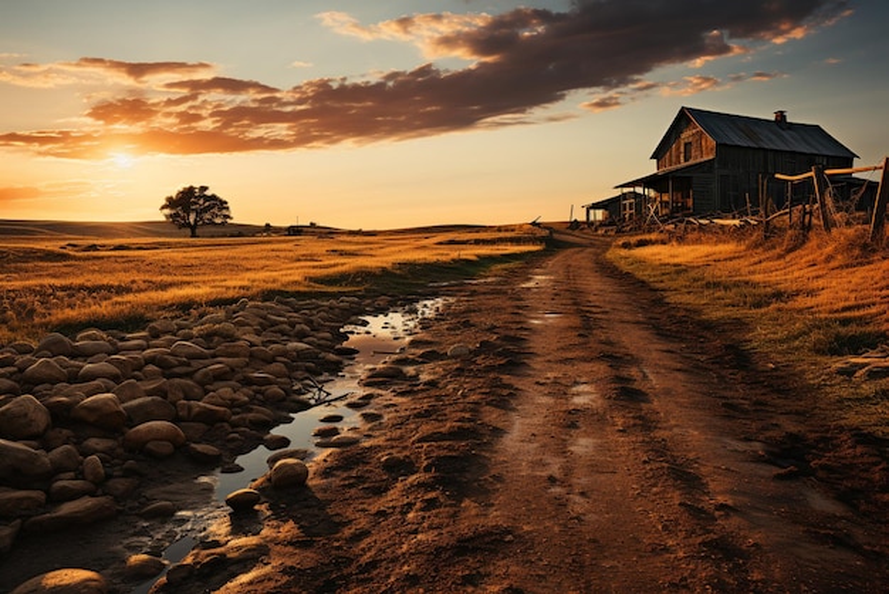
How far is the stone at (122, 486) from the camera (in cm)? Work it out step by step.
Endpoints: (103, 486), (137, 488)
Real size ≈ 30.9 cm
Apparent size = √((137 − 103)² + (488 − 486)²) = 34 px
Focal length ≈ 590 px
Depth = focal length × real size / apparent size = 590 × 30.9 / 34 = 536.2 cm
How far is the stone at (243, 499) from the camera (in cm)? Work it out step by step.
Endpoints: (225, 503), (261, 495)
Real size ≈ 31.1 cm
Apparent size = √((261 − 225)² + (503 − 495)²) = 37 px
Depth = focal length × real size / apparent size = 590 × 31.1 / 37 = 495.9 cm
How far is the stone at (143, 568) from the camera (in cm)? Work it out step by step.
Endpoints: (124, 566), (166, 566)
Real size ≈ 29.4 cm
Apparent size = 166 − 124 = 42 px
Depth = focal length × real size / apparent size = 590 × 29.4 / 42 = 413.0 cm
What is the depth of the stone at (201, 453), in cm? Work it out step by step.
Endpoints: (186, 451), (222, 454)
Real size ≈ 37.3 cm
Apparent size = √((222 − 186)² + (454 − 451)²) = 36 px
Depth = focal length × real size / apparent size = 590 × 37.3 / 36 = 611.3 cm
